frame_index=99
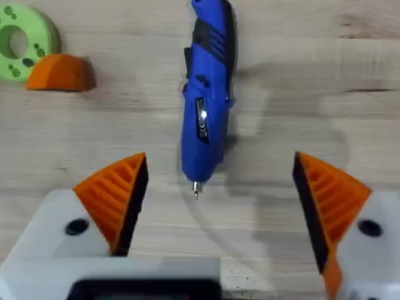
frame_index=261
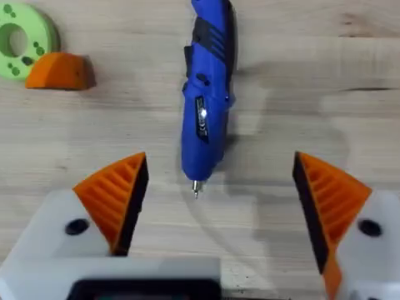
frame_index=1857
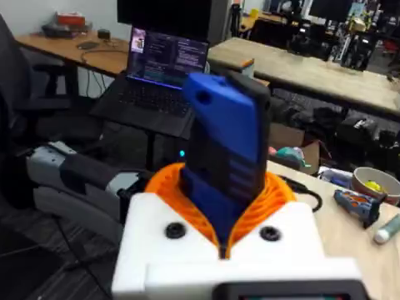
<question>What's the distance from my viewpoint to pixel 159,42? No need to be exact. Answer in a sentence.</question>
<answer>Pixel 159,42 lies at roughly 1.15 m from the camera.</answer>
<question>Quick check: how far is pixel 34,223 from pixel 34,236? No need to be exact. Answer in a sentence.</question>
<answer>Between pixel 34,223 and pixel 34,236, the distance is 0.10 m.</answer>
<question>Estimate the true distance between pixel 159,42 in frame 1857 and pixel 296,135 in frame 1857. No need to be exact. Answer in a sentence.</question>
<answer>distance from pixel 159,42 in frame 1857 to pixel 296,135 in frame 1857 is roughly 0.66 m</answer>
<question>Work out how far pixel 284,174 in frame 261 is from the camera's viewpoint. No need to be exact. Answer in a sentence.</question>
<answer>The camera sees pixel 284,174 in frame 261 at a depth of 0.37 m.</answer>
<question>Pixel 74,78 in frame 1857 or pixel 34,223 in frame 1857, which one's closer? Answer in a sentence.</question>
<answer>Between pixel 34,223 in frame 1857 and pixel 74,78 in frame 1857, the one more in the foreground is pixel 34,223 in frame 1857.</answer>
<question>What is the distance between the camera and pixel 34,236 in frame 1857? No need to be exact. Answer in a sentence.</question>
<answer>The image puts pixel 34,236 in frame 1857 at a depth of 1.64 m.</answer>
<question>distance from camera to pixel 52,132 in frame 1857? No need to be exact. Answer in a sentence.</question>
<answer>Pixel 52,132 in frame 1857 appears at a camera distance of 1.59 m.</answer>
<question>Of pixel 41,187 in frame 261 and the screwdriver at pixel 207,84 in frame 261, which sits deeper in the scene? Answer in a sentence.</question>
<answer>Out of pixel 41,187 in frame 261 and the screwdriver at pixel 207,84 in frame 261, the one further from the camera is pixel 41,187 in frame 261.</answer>
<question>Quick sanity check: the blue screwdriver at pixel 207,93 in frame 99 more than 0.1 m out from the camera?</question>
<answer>yes</answer>
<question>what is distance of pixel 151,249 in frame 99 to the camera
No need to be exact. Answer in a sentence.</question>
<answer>The z-distance from the camera to pixel 151,249 in frame 99 is 0.41 m.</answer>
